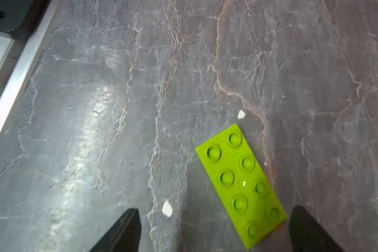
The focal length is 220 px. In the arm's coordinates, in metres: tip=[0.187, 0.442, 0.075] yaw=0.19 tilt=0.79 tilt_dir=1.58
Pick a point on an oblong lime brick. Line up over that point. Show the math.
Oblong lime brick: pixel (241, 186)
Spot straight below the gripper: (198, 205)
Error right in the picture ~ 0.024 m
Error up in the picture ~ 0.013 m
Picture right, in the arm's axes = (cos(yaw), sin(yaw)) = (cos(0.19), sin(0.19)) = (0.982, 0.189)
Picture up, in the arm's axes = (-sin(yaw), cos(yaw)) = (-0.189, 0.982)
Move = error right * picture right + error up * picture up = 0.024 * (0.982, 0.189) + 0.013 * (-0.189, 0.982) = (0.021, 0.017) m
New position = tip + move = (0.187, 0.442) + (0.021, 0.017) = (0.208, 0.459) m
Distance to move = sqrt(0.021**2 + 0.017**2) = 0.027 m
Lined up before moving (within 0.02 m)? 0.027 >= 0.02, so no
